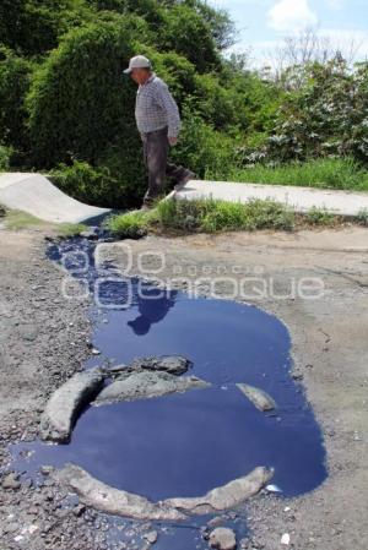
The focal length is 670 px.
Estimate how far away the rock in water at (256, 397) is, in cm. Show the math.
Edge pixels: (240, 383), (269, 411)
Real span ≈ 23.9 cm
Apparent span = √((269 − 240)² + (411 − 383)²) = 40 px
Distance from the camera = focal length × real span / apparent span = 670 × 23.9 / 40 = 400.3 cm
